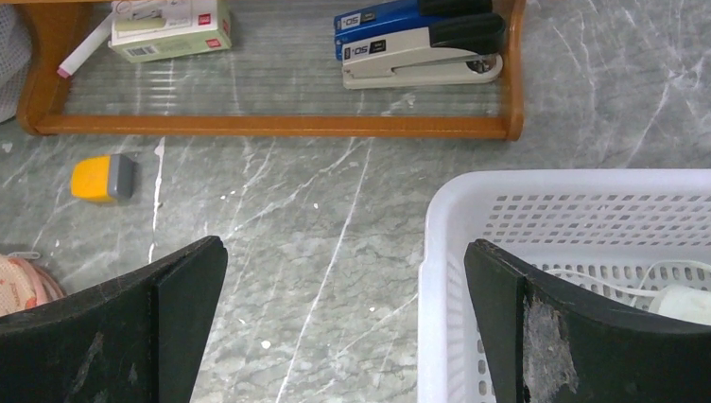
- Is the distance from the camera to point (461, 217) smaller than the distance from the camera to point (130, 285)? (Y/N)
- N
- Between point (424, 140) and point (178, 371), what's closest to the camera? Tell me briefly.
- That's point (178, 371).
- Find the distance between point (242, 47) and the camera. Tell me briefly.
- Maybe 45.0 centimetres.
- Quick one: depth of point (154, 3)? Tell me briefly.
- It's 41.4 centimetres away.
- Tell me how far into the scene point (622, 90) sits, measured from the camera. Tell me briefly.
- Around 39.1 centimetres.
